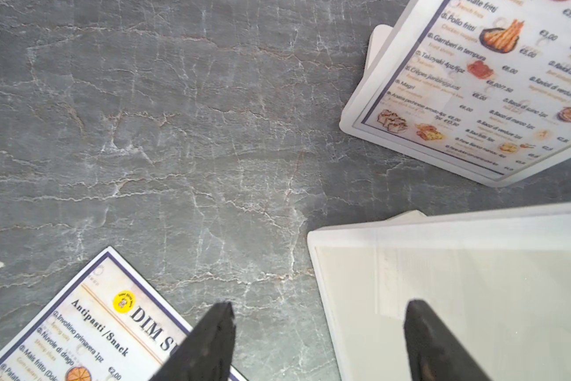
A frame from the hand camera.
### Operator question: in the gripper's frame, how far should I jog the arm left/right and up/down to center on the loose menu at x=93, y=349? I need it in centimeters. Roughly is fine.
14 centimeters to the left; 11 centimeters down.

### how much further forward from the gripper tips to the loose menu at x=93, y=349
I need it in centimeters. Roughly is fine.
Roughly 6 centimeters.

